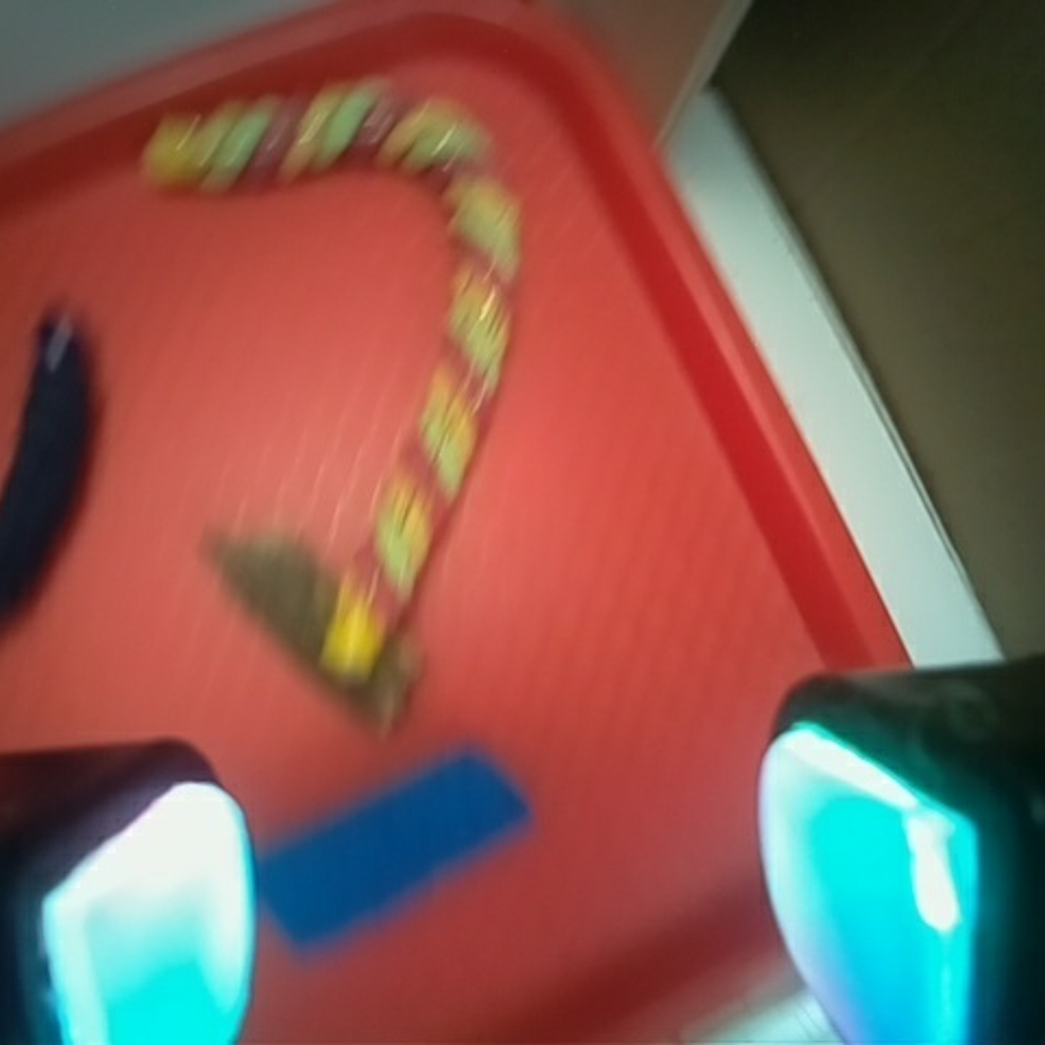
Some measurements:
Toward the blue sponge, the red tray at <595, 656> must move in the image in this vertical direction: down.
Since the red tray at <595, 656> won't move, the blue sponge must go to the right in the image to meet it.
